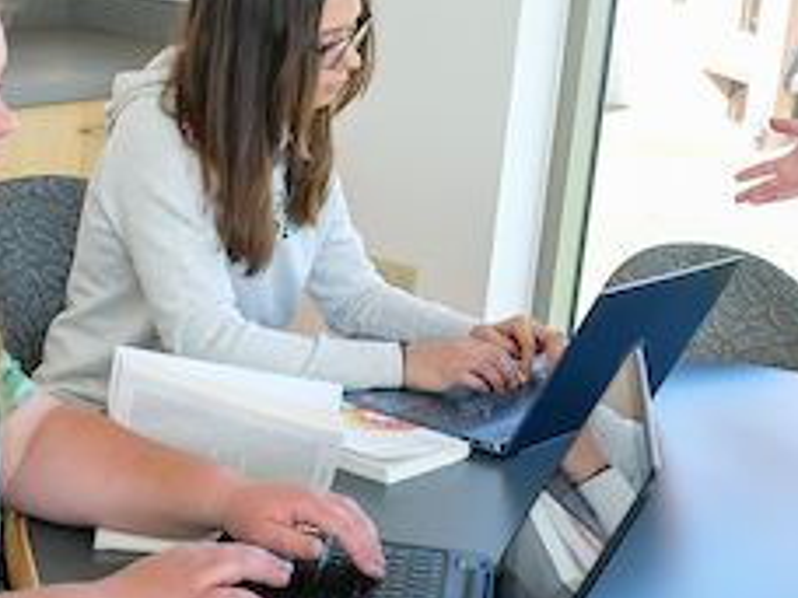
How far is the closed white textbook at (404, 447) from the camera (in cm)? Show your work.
Edges: (343, 414), (470, 453)
Actual span ≈ 13.0 cm
Span in the image = √((470 − 343)² + (453 − 414)²) = 133 px
Focal length ≈ 1730 px
Depth = focal length × actual span / span in the image = 1730 × 13.0 / 133 = 169.1 cm
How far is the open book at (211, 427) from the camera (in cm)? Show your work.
Edges: (108, 415), (342, 415)
Actual span ≈ 21.7 cm
Span in the image = 342 − 108 = 234 px
Depth = focal length × actual span / span in the image = 1730 × 21.7 / 234 = 160.4 cm
